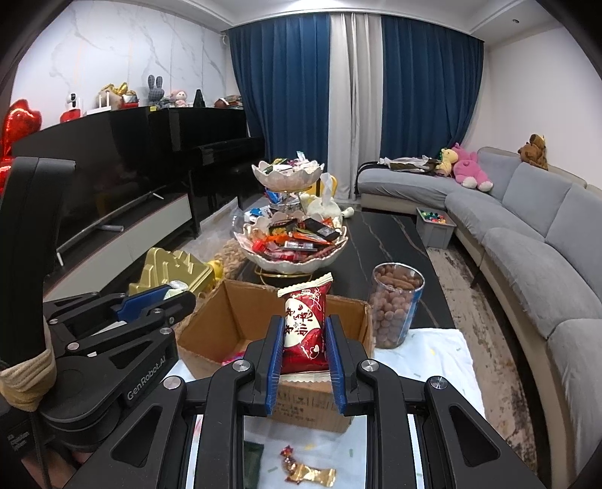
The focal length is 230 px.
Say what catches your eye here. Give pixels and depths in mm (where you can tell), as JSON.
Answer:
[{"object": "red snack packet", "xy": [304, 331], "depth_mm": 111}, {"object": "open cardboard box", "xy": [240, 308], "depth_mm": 378}, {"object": "gold-wrapped candy", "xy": [306, 470]}]

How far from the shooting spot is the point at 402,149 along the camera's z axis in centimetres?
220.8

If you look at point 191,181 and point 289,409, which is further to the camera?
point 191,181

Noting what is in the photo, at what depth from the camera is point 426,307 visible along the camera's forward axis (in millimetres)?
505

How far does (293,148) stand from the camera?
2.380 meters

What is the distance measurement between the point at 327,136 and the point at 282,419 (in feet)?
8.305

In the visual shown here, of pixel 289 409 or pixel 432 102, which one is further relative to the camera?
pixel 432 102

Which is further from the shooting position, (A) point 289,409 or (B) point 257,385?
(A) point 289,409

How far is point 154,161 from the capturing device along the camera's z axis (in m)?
1.426

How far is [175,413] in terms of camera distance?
49mm

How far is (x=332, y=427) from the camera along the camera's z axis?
25.7 cm

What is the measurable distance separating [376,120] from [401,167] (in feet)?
2.557

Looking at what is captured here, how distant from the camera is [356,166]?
7.708ft

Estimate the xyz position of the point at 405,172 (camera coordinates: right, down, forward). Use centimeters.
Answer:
(87.5, -74.4, 177.5)

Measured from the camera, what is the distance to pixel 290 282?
0.599 metres

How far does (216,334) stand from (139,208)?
1512 mm

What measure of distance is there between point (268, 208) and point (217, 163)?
4.225 feet

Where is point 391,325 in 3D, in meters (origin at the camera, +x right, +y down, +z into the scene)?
(0.155, 0.119, 0.381)
